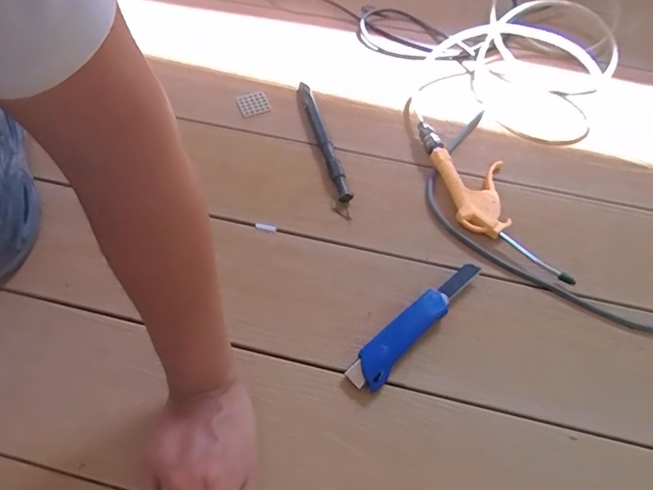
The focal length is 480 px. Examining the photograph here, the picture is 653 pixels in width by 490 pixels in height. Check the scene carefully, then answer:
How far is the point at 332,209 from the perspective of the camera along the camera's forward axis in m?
0.599

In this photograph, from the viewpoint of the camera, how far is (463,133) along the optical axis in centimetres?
68.2

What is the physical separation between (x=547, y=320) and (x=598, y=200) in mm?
202

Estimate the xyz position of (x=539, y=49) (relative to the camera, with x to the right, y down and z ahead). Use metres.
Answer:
(0.340, -0.312, 0.761)

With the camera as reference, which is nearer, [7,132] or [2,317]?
[2,317]

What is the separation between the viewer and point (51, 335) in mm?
506

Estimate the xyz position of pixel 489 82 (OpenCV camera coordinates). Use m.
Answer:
(0.259, -0.258, 0.754)

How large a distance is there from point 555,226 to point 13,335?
0.628 meters

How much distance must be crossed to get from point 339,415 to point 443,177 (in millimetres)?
327

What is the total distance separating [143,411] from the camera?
458mm

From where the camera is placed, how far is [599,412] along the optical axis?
0.472m

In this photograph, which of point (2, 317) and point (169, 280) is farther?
point (2, 317)

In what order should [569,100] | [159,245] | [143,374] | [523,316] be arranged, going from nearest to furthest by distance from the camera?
[159,245] < [143,374] < [523,316] < [569,100]

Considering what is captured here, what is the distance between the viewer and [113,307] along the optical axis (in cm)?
51.9

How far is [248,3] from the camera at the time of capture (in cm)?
82.5

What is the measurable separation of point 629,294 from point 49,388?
630 millimetres

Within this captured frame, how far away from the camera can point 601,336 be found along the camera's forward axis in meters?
0.517

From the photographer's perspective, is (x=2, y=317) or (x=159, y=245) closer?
(x=159, y=245)

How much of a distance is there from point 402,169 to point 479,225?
0.131 m

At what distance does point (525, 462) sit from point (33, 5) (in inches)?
19.77

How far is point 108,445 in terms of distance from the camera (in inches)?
17.52

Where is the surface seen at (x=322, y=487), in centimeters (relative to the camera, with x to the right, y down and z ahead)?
(-0.3, 21.9, 43.0)

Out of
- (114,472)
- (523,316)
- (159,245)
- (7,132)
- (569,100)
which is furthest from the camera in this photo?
(569,100)
